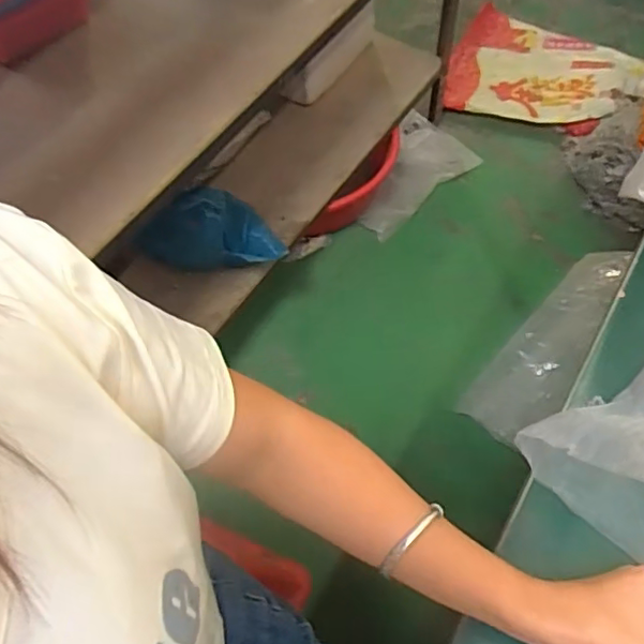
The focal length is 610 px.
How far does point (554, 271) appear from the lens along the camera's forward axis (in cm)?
142.7

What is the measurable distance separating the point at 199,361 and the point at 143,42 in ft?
2.82

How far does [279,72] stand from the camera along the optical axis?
3.017 ft

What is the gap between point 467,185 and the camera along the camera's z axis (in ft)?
5.02

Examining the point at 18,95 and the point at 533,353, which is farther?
the point at 533,353

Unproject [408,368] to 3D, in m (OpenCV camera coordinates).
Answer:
(0.189, 0.101, 1.321)

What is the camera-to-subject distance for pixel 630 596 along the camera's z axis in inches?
13.97

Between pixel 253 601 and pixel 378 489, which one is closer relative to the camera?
pixel 378 489

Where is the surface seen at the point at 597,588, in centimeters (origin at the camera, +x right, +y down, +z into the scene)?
(16.5, 16.0, 36.2)

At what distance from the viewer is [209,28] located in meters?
1.02

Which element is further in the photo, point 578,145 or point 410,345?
point 578,145

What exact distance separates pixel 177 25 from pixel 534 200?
3.092 feet

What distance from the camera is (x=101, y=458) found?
0.864ft

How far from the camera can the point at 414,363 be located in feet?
4.34

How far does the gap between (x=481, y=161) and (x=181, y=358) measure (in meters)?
1.38

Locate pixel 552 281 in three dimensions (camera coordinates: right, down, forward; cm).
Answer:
(53.4, -9.4, 140.5)

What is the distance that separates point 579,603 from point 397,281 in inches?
42.82

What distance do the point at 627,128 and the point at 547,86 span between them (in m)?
0.31

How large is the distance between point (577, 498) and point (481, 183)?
1209 mm

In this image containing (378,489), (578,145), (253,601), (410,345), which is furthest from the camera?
(578,145)

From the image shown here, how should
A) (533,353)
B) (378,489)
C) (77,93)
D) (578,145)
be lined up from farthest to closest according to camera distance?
(578,145) > (533,353) > (77,93) > (378,489)

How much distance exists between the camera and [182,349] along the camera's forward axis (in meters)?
0.35

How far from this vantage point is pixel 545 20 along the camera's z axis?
1827 millimetres
